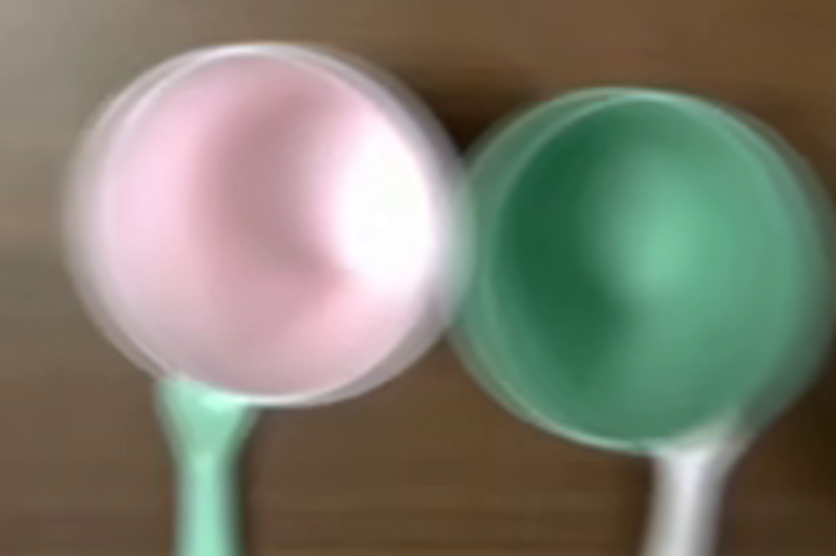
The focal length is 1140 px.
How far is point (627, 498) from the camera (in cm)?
33.6
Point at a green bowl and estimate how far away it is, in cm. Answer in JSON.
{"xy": [648, 316], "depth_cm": 31.6}
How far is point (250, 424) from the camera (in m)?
0.329
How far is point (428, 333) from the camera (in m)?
0.328
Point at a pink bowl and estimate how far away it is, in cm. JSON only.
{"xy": [267, 169], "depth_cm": 31.9}
